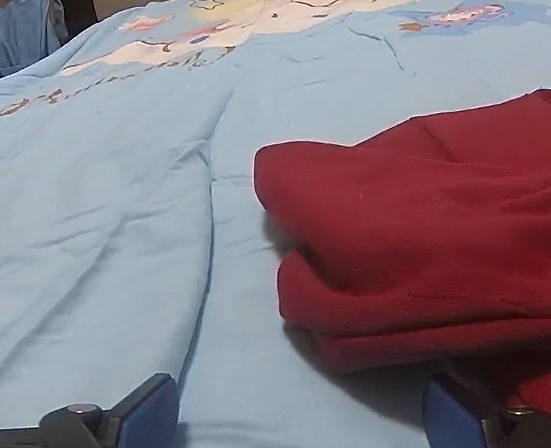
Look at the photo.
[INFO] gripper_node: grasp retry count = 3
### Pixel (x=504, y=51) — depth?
52cm.

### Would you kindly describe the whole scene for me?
A folded dark red piece of fabric lies on the right side of a wrinkled light blue sheet. Colorful printed designs appear on the sheet toward the top of the photo. The tips of a dark gripper can be seen along the bottom edge.

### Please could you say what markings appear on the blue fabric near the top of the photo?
There are colorful printed designs there, including cream, pink and yellow areas with brownish markings.

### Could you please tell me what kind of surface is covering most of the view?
It is a light blue fabric sheet with some wrinkles, which looks like bedding.

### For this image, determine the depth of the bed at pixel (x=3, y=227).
35cm.

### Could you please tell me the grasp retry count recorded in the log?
The log records a grasp retry count of 3.

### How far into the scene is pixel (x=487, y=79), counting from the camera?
45cm.

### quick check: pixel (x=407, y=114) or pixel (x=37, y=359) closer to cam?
Pixel (x=37, y=359).

